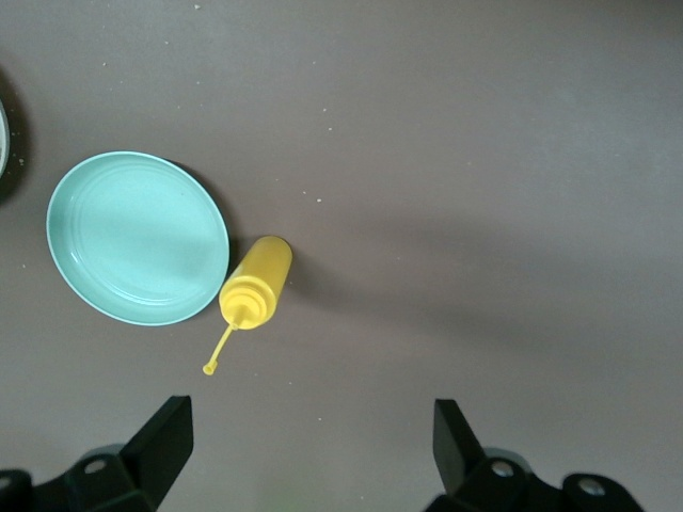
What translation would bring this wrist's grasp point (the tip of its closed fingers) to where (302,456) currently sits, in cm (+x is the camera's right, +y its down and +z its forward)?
(-4.7, 21.5, 40.6)

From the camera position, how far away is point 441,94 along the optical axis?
42.6cm

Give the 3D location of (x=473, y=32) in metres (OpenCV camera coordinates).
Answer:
(0.129, -0.224, 0.408)

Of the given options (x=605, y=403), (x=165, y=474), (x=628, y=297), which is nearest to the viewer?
(x=165, y=474)

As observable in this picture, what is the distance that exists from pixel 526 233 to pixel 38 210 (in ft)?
1.826

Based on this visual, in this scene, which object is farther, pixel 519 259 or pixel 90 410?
pixel 90 410

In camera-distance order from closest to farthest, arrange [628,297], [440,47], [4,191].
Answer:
[440,47] → [4,191] → [628,297]

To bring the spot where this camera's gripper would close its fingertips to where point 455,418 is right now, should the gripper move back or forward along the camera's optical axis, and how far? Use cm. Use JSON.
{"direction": "back", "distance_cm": 3.4}

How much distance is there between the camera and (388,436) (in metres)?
0.559

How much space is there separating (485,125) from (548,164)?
0.275 feet

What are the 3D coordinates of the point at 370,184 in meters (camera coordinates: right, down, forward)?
(0.029, -0.081, 0.454)

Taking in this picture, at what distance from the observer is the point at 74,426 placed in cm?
55.6

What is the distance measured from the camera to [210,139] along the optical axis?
0.441 m

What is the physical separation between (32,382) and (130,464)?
0.558 meters

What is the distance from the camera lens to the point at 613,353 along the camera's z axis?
1.704 ft

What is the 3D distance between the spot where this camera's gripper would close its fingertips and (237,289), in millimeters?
196

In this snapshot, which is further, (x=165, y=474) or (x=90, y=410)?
(x=90, y=410)

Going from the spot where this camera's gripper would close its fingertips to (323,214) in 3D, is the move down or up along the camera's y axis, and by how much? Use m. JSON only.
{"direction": "up", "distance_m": 0.108}

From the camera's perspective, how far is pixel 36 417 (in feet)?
1.811

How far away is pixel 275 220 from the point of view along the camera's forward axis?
18.41 inches

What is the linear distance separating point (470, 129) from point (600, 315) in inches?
11.12

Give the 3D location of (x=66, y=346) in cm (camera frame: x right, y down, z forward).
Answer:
(-35.2, 11.2, 51.9)

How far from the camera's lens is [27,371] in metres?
0.530

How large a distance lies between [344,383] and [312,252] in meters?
0.181

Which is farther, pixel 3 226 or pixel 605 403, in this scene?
pixel 605 403

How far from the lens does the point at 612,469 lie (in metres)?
0.576

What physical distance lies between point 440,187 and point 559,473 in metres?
0.448
